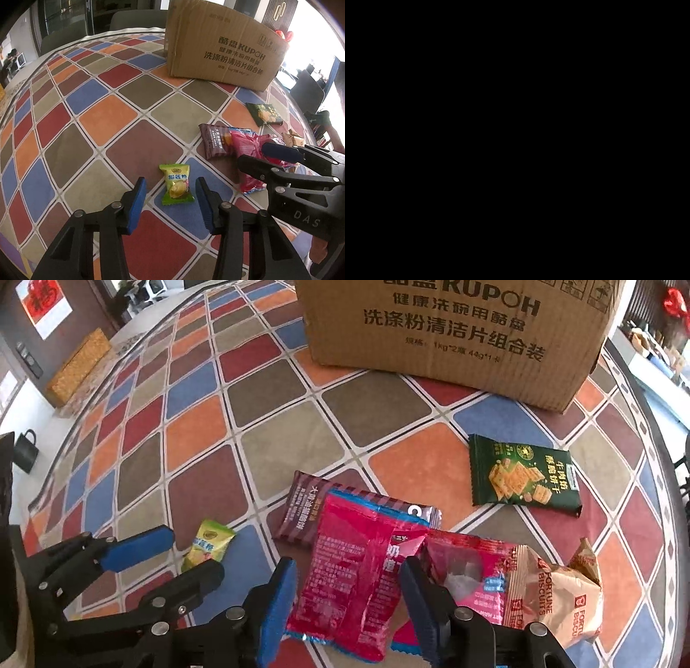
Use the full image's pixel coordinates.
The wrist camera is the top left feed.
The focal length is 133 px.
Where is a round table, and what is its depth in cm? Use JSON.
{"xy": [86, 116], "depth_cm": 15.8}
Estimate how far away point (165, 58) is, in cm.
25.6
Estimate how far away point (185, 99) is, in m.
0.192
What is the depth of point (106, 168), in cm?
13.0
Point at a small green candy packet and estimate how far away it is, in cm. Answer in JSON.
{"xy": [176, 184], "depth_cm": 11.6}
